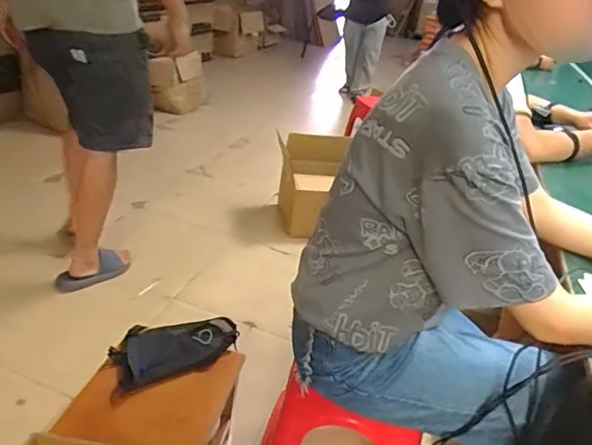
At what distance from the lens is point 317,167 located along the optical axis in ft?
7.95

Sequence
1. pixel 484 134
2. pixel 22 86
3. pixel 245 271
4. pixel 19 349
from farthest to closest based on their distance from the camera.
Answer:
pixel 22 86
pixel 245 271
pixel 19 349
pixel 484 134

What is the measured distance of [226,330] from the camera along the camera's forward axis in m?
1.28

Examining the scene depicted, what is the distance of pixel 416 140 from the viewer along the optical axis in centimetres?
65.2

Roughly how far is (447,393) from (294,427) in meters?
0.35

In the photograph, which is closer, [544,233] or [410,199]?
[410,199]

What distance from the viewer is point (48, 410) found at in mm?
1340

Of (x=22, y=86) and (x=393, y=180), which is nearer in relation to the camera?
(x=393, y=180)

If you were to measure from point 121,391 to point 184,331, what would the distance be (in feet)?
0.73

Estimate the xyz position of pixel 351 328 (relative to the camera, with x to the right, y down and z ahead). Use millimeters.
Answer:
(91, 172, 799)

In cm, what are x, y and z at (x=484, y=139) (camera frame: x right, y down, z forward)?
(22.7, -10.1, 59.4)

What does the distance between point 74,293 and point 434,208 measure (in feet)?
4.91

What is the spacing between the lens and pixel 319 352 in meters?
0.87

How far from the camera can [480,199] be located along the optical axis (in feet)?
2.03

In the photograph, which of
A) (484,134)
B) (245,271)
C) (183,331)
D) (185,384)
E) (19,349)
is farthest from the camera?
(245,271)

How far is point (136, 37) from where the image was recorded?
139.1 cm

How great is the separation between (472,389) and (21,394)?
3.964ft

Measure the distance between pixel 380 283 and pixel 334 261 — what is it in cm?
8.6

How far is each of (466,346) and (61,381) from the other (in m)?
1.13

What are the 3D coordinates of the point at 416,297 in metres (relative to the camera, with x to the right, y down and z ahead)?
(0.191, 0.118, 0.776)

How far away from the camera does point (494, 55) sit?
2.251 feet

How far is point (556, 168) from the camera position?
1.44m
